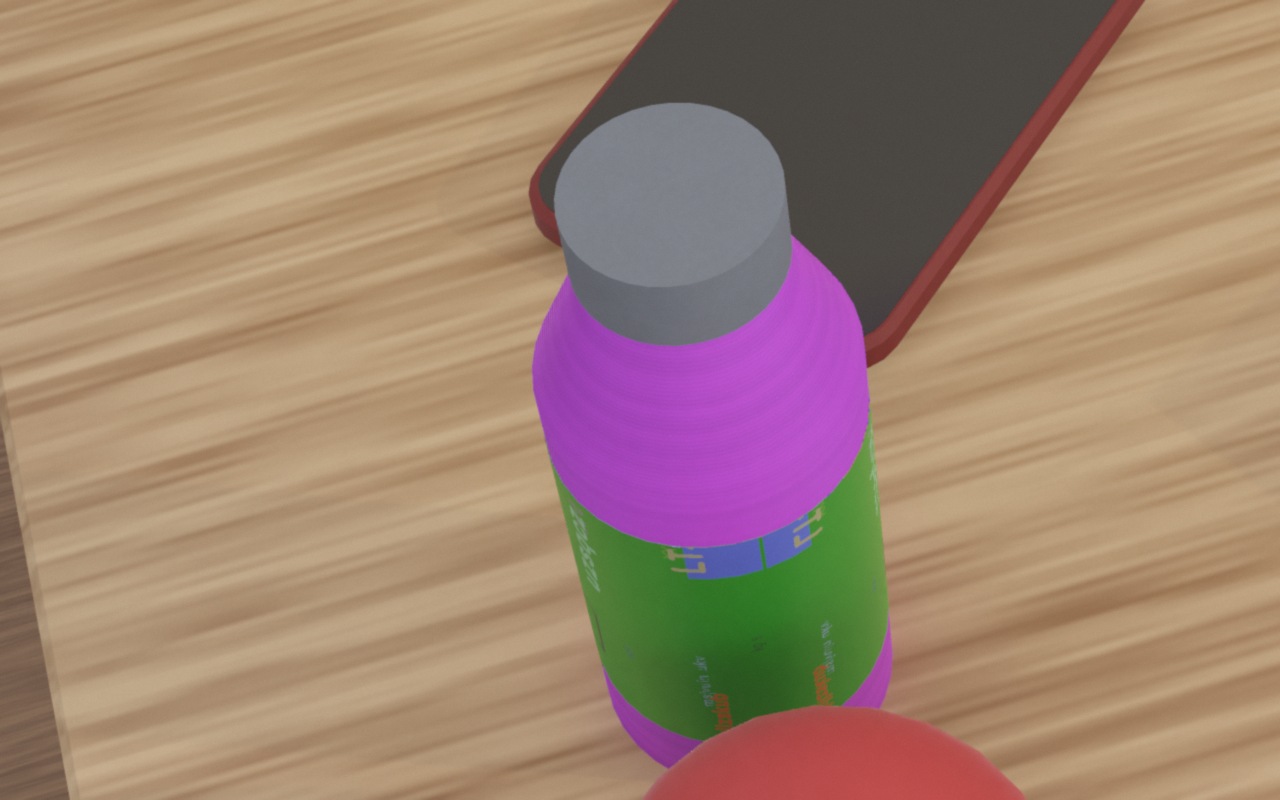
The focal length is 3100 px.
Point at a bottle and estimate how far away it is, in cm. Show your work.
Pixel: (709, 435)
Opposite edges: (551, 464), (867, 384)
Span in pixels = sqrt((867 - 551)^2 + (464 - 384)^2) = 326 px
True span: about 4.5 cm
Depth = focal length * true span / span in pixels = 3100 * 4.5 / 326 = 42.8 cm
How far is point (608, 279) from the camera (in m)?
0.394
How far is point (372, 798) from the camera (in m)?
0.495
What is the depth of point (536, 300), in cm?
54.7
